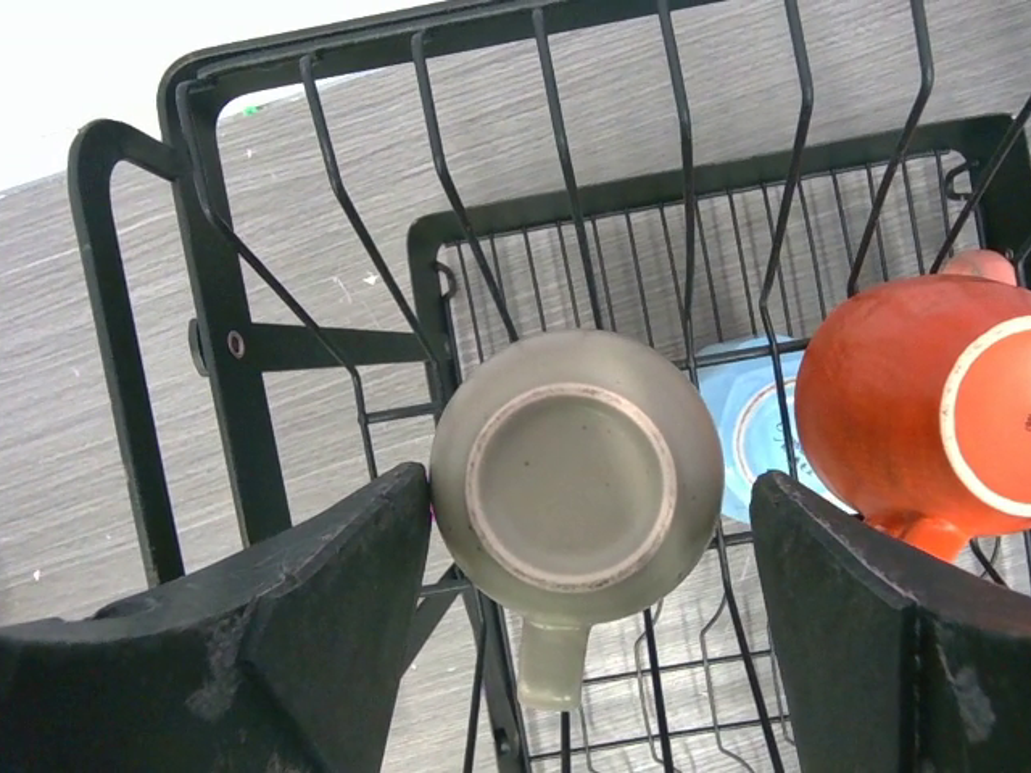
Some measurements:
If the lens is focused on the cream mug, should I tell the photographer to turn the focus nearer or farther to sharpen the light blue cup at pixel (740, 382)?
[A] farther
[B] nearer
[A] farther
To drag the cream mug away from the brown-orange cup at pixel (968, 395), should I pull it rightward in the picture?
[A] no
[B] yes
[A] no
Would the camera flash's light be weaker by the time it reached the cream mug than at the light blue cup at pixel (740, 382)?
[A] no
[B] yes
[A] no
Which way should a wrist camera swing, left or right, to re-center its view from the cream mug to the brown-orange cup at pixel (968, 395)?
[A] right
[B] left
[A] right
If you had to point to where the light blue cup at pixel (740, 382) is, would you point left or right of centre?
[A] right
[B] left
[A] right
